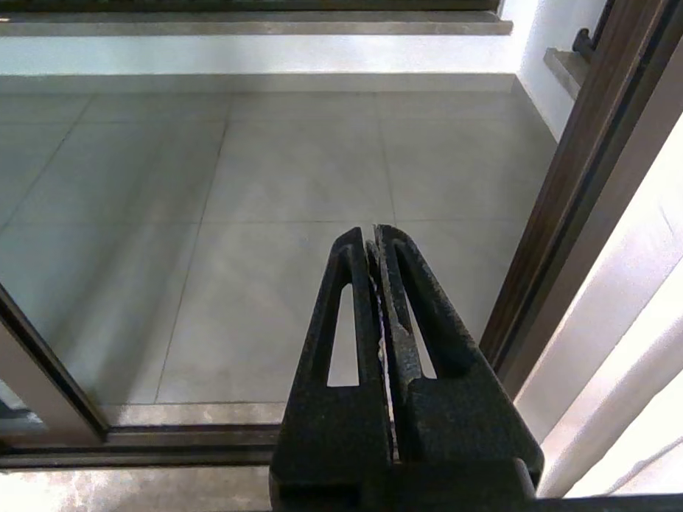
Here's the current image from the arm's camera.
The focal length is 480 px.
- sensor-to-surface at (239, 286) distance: 125 centimetres
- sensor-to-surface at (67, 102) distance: 183 centimetres
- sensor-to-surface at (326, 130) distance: 172 centimetres
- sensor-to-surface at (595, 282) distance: 52 centimetres
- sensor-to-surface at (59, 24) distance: 174 centimetres
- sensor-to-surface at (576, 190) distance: 51 centimetres
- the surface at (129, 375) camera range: 108 centimetres
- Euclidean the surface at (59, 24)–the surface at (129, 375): 143 centimetres
